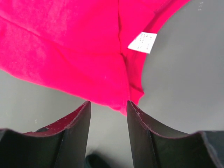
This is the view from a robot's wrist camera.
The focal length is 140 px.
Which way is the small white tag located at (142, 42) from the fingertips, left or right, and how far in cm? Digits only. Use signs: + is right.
+4.4

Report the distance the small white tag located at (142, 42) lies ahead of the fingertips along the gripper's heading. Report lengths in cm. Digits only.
7.5

